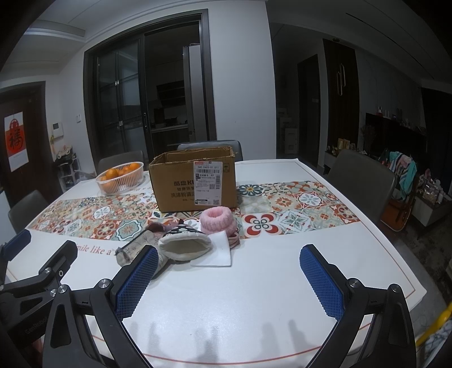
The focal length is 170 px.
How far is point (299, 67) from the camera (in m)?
2.673
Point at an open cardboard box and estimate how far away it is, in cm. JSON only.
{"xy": [195, 181], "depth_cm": 45.3}
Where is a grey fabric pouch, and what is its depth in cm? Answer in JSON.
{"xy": [133, 250], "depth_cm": 28.2}
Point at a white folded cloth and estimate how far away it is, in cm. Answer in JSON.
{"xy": [216, 253], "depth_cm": 34.1}
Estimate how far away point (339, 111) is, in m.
2.095
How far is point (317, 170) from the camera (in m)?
2.704
